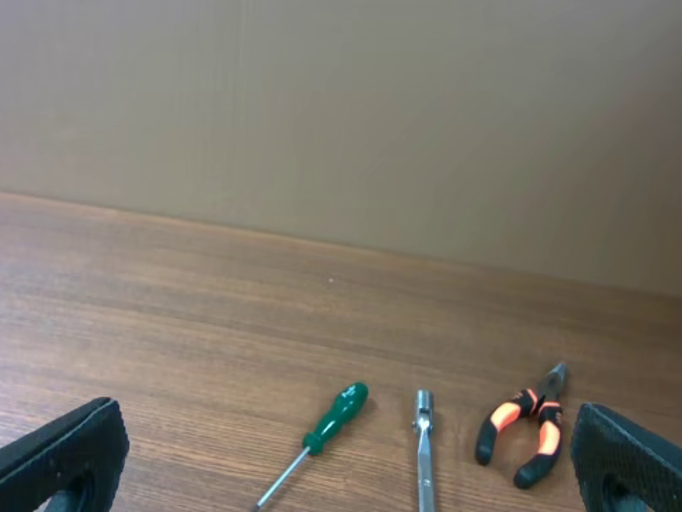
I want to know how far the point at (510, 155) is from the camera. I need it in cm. 57.2 cm
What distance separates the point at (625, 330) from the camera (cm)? 52.3 cm
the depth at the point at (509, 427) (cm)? 36.2 cm
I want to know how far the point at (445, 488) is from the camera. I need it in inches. 12.0 in
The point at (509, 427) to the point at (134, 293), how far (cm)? 37.2 cm
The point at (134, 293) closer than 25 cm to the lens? no
